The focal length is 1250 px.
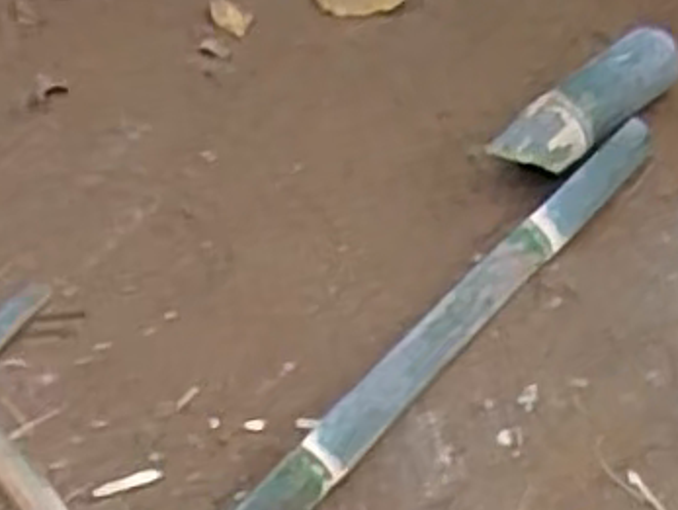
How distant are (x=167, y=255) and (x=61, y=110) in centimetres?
32.3

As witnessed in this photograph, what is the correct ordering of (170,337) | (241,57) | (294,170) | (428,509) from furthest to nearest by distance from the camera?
(241,57) → (294,170) → (170,337) → (428,509)

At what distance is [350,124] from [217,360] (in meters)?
0.427

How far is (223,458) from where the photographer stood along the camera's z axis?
3.276 feet

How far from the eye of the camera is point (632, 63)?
133.4 centimetres

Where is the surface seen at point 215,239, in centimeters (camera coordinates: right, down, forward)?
(-12.4, -1.5, 127.8)

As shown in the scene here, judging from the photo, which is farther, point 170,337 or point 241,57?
point 241,57

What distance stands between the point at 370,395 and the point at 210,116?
56.2 centimetres

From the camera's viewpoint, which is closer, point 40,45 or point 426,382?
point 426,382

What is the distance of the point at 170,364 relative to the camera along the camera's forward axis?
1112 millimetres

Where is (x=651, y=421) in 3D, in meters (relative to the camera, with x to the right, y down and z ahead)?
(0.248, 0.131, 0.972)

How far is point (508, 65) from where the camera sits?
1.465 metres

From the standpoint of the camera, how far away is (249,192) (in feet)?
4.405

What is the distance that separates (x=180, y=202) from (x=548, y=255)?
407 millimetres

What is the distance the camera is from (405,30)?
159.8cm

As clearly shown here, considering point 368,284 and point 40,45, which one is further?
point 40,45

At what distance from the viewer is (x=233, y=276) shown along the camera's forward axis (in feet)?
4.028

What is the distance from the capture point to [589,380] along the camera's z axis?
1.027 m

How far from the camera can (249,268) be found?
4.062ft

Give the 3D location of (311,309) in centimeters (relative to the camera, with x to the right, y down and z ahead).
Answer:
(-2.5, 5.1, 116.8)

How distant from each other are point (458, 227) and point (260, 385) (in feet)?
0.952

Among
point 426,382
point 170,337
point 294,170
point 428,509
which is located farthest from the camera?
point 294,170

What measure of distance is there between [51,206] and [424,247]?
0.412 metres
